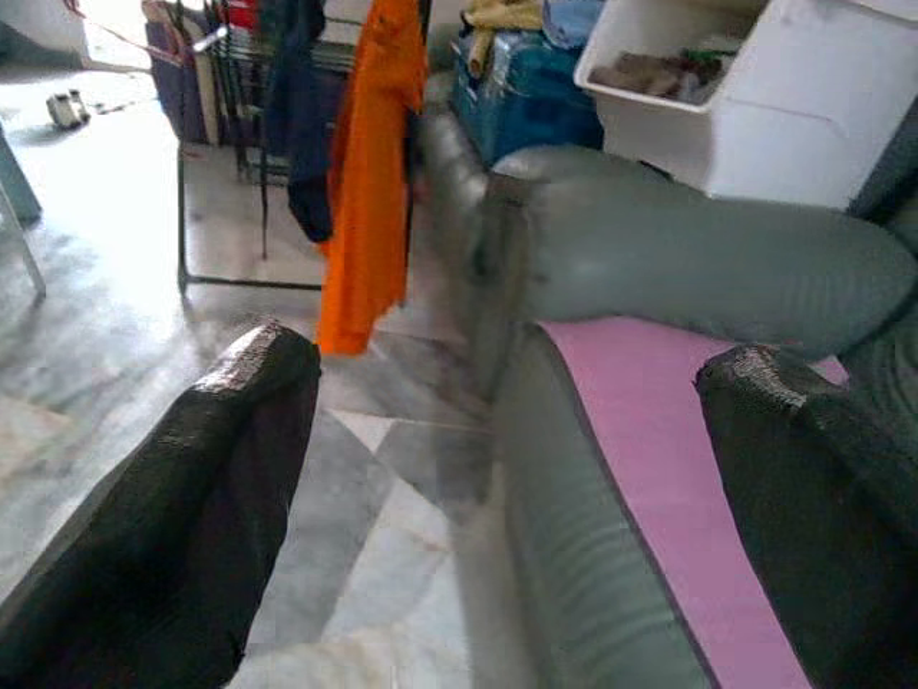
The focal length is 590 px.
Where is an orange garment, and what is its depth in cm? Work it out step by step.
Position in the image: (365, 250)
Edge pixels: (330, 173), (405, 179)
Apparent size = √((405 − 330)² + (179 − 173)²) = 75 px
Real size ≈ 12.9 cm
Depth = focal length × real size ÷ apparent size = 590 × 12.9 ÷ 75 = 101.5 cm
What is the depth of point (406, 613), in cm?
87.0
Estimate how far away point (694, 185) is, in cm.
89.0
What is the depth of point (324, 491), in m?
1.022
